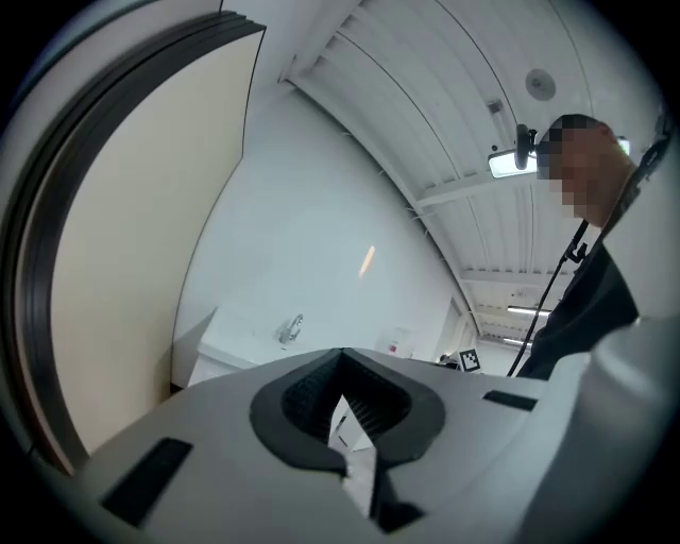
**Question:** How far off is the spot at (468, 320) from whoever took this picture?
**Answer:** 3.96 metres.

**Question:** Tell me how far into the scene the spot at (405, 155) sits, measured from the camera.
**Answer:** 1.50 metres.

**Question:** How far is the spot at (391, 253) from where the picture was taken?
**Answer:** 1.81 metres.

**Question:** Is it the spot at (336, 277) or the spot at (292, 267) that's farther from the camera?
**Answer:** The spot at (336, 277).

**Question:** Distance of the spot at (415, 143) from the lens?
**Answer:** 1.31 metres.

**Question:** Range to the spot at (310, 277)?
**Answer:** 1.28 metres.

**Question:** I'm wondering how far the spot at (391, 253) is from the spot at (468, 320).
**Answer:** 4.25 metres.

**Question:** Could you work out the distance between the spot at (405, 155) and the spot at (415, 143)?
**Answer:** 0.19 metres.

